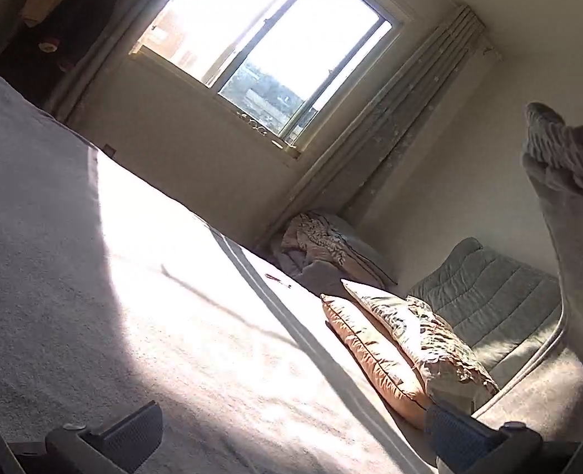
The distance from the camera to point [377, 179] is 2.70 m.
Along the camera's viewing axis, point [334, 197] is 2.64 m out.
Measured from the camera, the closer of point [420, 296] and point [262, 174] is point [420, 296].
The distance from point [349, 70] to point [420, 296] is 1.72 m.
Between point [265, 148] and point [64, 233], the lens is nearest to point [64, 233].
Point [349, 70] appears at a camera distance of 2.69 m.
